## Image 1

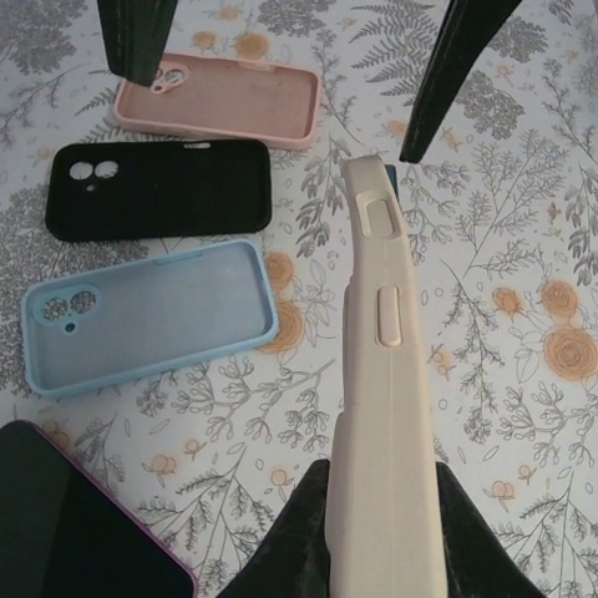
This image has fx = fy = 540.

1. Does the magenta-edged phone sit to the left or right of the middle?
left
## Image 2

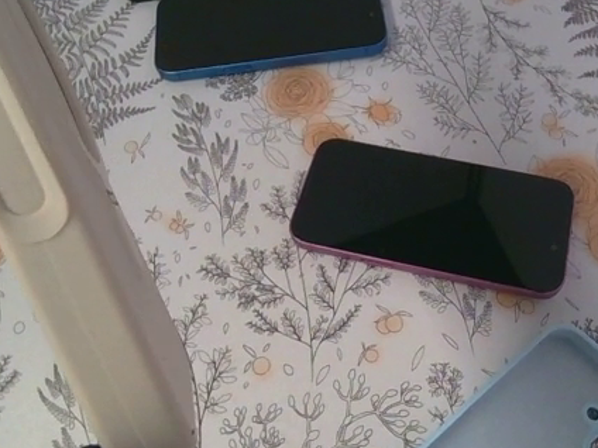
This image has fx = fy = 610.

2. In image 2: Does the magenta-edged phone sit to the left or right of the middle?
right
